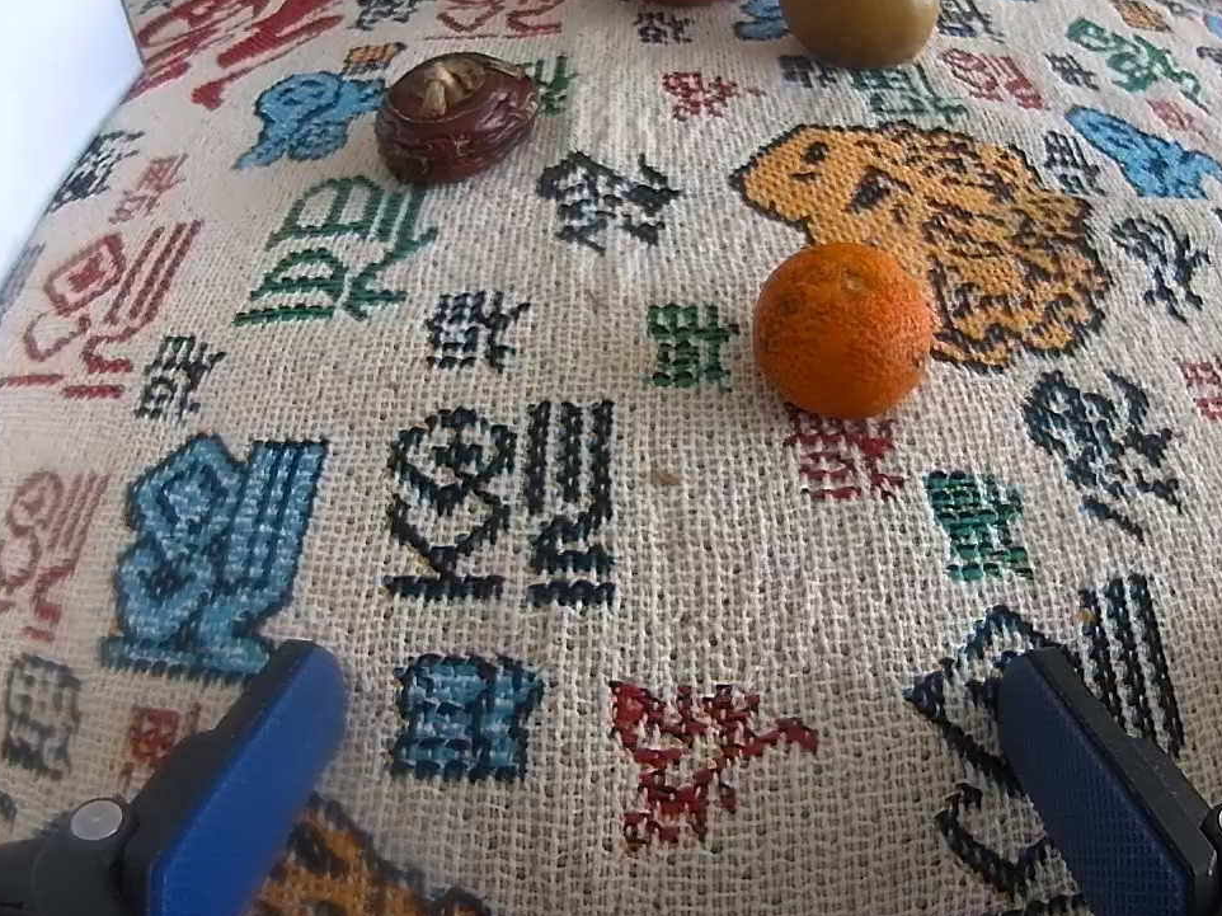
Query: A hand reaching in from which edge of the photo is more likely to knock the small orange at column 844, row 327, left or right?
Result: right
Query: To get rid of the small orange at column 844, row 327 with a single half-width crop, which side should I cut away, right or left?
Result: right
